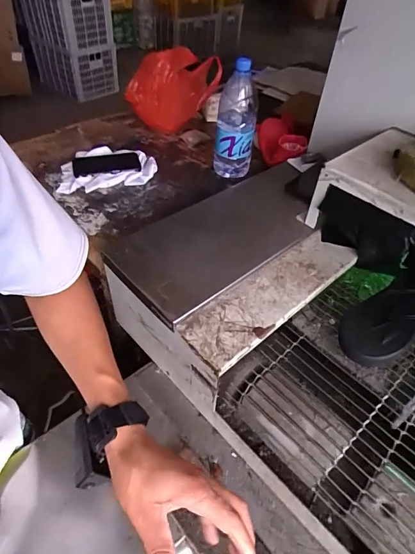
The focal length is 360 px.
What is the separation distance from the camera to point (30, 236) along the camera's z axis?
1.017 feet

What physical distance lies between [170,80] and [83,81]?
1.831 metres

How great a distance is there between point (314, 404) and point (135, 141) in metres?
0.834

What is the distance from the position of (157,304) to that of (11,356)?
31.8cm

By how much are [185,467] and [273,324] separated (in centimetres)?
28.3

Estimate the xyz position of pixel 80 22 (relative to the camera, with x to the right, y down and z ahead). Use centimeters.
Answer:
(-74.3, -148.8, 211.9)

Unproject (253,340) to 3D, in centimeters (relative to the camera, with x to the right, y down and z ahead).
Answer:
(6.9, 9.6, 54.9)

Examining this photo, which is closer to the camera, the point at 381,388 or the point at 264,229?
the point at 381,388

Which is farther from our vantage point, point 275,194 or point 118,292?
point 275,194

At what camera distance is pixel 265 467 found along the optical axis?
1.803 feet

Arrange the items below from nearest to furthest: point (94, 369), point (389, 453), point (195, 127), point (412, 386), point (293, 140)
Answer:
1. point (94, 369)
2. point (389, 453)
3. point (412, 386)
4. point (293, 140)
5. point (195, 127)

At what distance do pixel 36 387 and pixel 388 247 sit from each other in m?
0.688

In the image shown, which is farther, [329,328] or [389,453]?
[329,328]

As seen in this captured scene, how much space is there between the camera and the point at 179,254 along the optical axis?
24.97 inches

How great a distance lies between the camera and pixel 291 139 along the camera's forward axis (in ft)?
3.002

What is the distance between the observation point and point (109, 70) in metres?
2.390

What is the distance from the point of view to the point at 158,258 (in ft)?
2.050

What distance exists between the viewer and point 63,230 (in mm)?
355

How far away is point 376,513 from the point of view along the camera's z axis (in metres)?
0.434

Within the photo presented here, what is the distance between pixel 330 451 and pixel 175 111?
93.9 centimetres

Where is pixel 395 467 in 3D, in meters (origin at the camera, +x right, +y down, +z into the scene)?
(0.243, 0.245, 0.468)

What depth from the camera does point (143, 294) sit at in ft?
1.903

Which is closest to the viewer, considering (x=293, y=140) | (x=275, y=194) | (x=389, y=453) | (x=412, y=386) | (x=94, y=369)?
(x=94, y=369)
